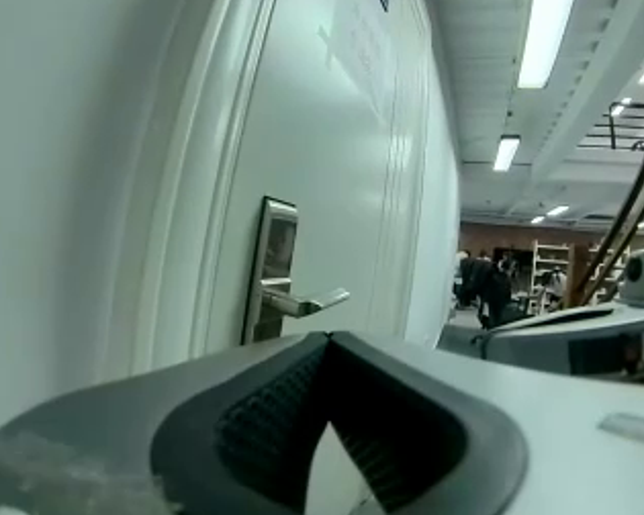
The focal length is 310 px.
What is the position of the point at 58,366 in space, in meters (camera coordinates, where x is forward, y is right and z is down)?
(0.183, -0.182, 0.089)

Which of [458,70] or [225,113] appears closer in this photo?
[225,113]

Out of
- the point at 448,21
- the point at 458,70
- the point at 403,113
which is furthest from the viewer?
the point at 458,70

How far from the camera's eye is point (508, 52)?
1584mm

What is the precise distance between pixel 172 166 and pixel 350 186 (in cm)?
43.7

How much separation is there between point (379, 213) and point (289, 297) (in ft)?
1.594

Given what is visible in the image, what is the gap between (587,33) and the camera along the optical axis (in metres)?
1.202

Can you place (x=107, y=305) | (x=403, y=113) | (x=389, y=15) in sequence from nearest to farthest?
(x=107, y=305) → (x=389, y=15) → (x=403, y=113)

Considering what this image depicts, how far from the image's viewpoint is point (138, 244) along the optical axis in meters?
0.215

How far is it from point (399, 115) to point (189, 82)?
0.812 meters

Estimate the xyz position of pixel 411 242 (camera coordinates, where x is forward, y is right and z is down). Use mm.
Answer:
(1211, 355, -53)

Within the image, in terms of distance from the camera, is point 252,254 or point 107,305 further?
point 252,254

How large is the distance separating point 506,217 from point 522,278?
1.175 m

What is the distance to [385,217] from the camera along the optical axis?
866mm

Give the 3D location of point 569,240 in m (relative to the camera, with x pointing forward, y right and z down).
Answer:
(4.880, 4.510, -0.077)

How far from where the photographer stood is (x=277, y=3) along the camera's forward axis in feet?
0.979

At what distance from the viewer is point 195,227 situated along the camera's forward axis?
0.887 feet

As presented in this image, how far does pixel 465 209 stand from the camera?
4878 mm

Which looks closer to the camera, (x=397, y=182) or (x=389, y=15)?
(x=389, y=15)

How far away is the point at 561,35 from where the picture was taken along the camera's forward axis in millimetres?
1048

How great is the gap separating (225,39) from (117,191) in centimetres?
17.8

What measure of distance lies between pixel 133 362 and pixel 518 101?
3022 mm

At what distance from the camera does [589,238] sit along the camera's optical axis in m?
4.794
